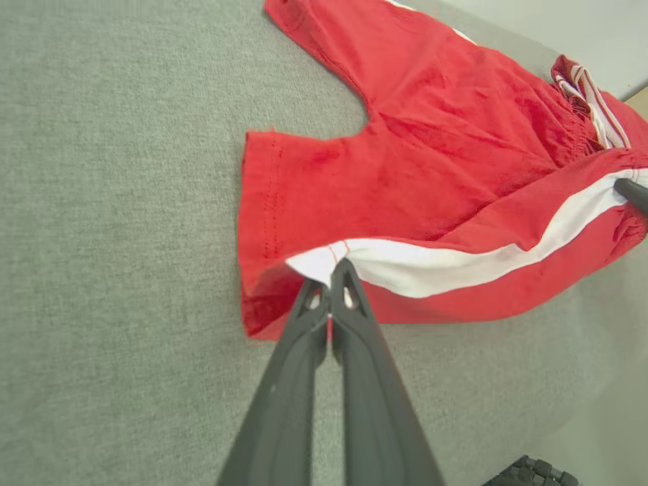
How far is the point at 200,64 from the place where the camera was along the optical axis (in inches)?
6.68

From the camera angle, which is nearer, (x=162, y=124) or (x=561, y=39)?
(x=162, y=124)

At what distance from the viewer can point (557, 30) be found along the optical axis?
2.368 ft

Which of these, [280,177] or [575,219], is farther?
[575,219]

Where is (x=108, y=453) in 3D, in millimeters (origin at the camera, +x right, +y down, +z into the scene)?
(-73, 72, 110)

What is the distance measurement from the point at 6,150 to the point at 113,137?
3.7cm

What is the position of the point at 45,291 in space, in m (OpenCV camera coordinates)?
(-0.098, 0.017, 0.112)

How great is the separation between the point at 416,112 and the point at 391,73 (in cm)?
3.5

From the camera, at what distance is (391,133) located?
8.05 inches

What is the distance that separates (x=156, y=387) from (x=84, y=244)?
6.0 centimetres

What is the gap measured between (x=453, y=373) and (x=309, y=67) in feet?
0.663

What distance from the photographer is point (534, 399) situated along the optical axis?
0.218 m

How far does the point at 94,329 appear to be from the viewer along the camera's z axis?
0.380ft

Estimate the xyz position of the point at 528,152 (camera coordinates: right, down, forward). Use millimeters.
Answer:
(161, -71, 255)

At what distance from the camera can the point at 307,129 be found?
0.184 meters

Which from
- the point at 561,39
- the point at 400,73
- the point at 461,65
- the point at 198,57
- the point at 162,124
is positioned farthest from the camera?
the point at 561,39

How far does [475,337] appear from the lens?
198 mm

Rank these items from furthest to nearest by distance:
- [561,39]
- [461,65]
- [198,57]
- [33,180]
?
[561,39]
[461,65]
[198,57]
[33,180]

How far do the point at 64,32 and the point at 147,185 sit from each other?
88mm

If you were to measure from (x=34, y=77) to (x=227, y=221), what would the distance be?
101 millimetres

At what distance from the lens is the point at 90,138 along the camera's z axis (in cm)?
13.3

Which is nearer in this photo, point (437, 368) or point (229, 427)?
point (229, 427)

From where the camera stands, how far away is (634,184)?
224 mm
